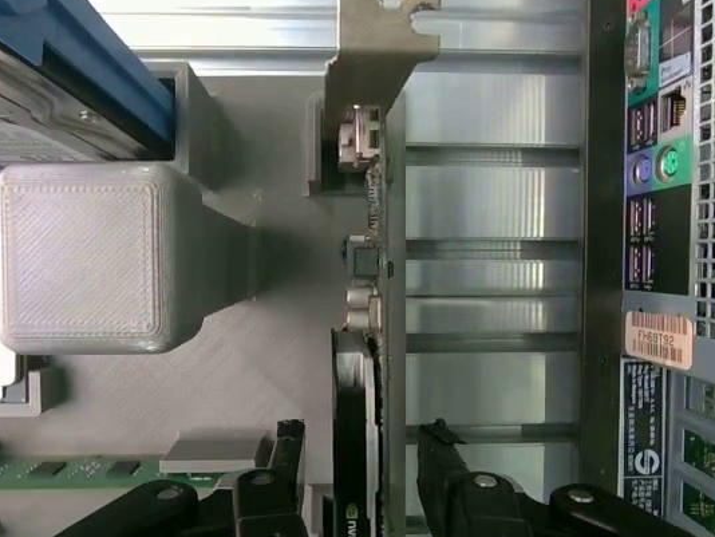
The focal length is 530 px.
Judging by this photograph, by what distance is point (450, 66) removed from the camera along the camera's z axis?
22.5 centimetres

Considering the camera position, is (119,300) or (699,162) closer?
(119,300)

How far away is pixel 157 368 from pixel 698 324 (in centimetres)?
19.8

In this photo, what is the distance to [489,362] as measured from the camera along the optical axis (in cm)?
22.8

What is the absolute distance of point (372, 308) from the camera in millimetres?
144

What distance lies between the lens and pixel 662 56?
0.188m

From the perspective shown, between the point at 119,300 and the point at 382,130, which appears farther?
the point at 382,130

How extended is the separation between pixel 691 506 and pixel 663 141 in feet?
0.449

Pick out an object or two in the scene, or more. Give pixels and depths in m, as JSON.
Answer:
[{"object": "gpu", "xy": [355, 364], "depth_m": 0.142}, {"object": "grey holder", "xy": [273, 350], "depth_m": 0.217}]

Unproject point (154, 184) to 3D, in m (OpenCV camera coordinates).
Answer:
(-0.030, -0.012, 0.076)

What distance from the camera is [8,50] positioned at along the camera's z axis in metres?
0.090

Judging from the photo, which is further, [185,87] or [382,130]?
[185,87]

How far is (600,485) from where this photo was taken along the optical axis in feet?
0.698

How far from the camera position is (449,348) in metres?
0.227

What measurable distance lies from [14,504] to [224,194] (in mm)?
156

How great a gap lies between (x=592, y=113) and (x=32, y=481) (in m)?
0.256

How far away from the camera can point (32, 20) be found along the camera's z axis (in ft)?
0.305

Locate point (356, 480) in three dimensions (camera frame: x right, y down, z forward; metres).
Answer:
(0.000, 0.057, 0.142)
